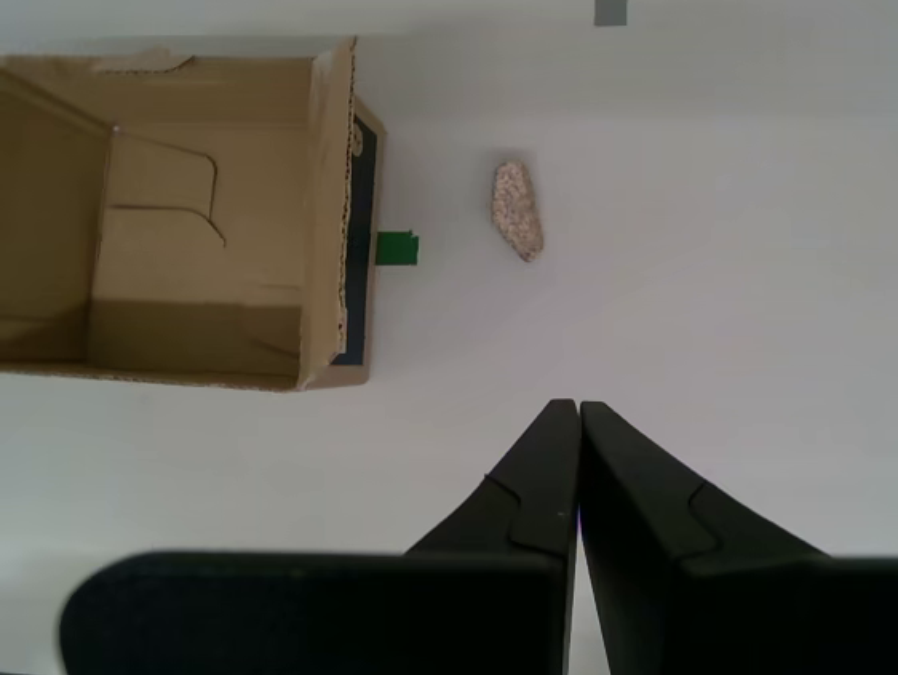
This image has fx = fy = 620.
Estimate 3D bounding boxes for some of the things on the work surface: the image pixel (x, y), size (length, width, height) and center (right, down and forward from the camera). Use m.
brown speckled stone: [515, 213], [0.065, 0.030, 0.027], [0.047, -0.085, 0.427] m

